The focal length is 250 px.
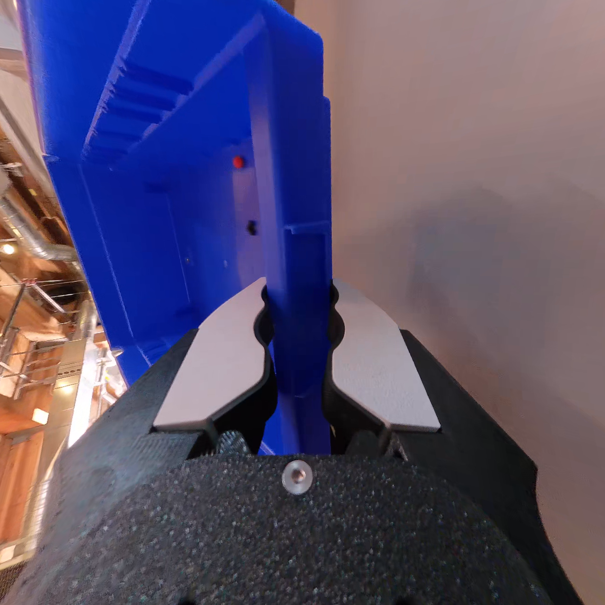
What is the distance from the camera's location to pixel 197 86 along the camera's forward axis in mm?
117

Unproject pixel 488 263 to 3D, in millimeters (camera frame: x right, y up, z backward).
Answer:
(100, 21, -136)

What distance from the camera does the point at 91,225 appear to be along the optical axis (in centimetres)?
26.4

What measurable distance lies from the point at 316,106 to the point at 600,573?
23.0 cm

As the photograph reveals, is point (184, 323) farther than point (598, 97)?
Yes

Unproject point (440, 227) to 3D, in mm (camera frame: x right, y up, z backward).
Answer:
(87, 48, -160)

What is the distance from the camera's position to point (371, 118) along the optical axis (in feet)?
0.671

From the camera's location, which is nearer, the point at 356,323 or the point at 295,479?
the point at 295,479

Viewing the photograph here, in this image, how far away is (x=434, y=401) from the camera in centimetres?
6.8

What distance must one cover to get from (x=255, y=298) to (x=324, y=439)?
3.44 inches

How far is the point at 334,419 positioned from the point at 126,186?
1.054 ft

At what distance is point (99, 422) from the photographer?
0.202 ft

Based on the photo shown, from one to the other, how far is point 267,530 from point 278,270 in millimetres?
80

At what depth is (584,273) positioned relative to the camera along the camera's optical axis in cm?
10.1

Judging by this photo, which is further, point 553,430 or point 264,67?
point 553,430

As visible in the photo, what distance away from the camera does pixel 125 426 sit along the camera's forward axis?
60mm

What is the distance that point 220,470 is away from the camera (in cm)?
5.0
